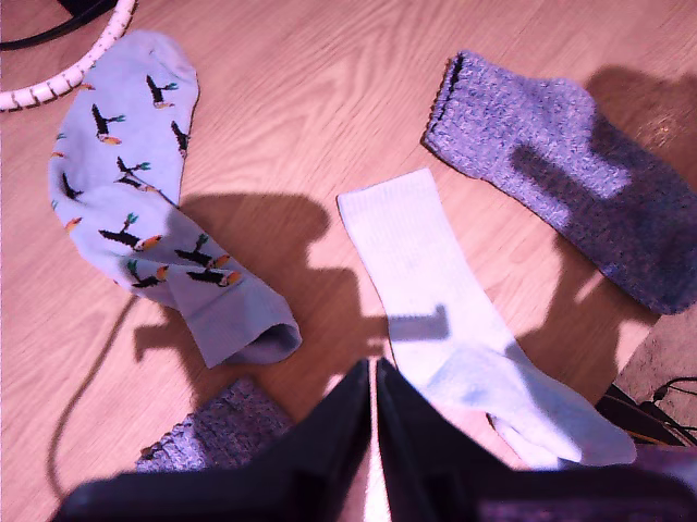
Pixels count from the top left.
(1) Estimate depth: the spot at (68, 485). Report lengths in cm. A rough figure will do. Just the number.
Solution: 30
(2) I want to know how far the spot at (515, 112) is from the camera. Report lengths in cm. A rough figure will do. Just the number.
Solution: 34
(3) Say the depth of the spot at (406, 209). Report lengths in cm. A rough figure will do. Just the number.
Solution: 34
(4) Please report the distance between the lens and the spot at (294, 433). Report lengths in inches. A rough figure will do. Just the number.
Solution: 4
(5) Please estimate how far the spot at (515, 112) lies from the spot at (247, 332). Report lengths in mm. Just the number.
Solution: 233
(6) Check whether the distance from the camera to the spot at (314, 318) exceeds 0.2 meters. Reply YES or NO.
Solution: YES
